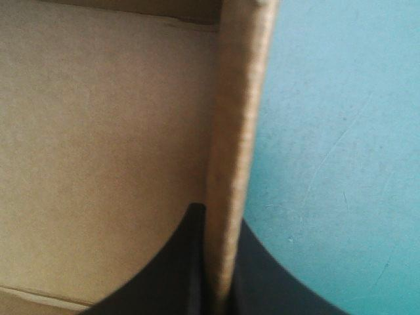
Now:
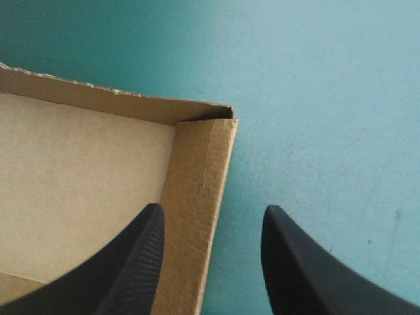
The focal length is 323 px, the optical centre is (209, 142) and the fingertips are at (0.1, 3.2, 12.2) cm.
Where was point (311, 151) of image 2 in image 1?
[373, 130]
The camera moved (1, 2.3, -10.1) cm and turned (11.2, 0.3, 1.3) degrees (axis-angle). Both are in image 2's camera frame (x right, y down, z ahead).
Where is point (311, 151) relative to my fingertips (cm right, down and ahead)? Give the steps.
Same point in image 1: (373, 130)
Lens distortion: small
With the camera's turn undone = (373, 130) rotated by (-11.2, -0.3, -1.3) degrees = (373, 190)
Disparity in x = 373 − 311 = 62 px
Pixels from centre = 373 − 209 = 164 px
Depth = (focal length × move right − pixels from centre × move ahead) / disparity = (323 × 1 − 164 × (-10.1)) / 62 = (323 − (-1656.4)) / 62 = 1979.4 / 62 = 31.9 cm
Right of the camera = (x − centre x) × depth / focal length = (311 − 209) × 31.9 / 323 = 10.1 cm
Down from the camera = (y − centre y) × depth / focal length = (151 − 142) × 31.9 / 323 = 0.9 cm
From the fingertips = (right, down, depth) − fingertips = (10.1, 0.9, 31.9) − (0.1, 3.2, 12.2) = (10.0, -2.3, 19.7) cm
If I closed now, would that point be between the fingertips? no
